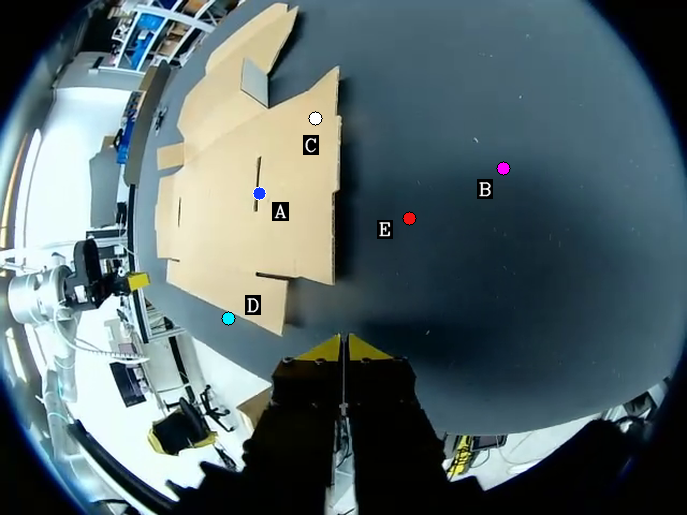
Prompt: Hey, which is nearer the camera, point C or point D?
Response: Point C.

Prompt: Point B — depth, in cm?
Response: 8.4 cm.

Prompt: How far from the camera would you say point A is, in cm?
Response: 16.3 cm.

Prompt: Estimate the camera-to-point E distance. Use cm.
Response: 11.0 cm.

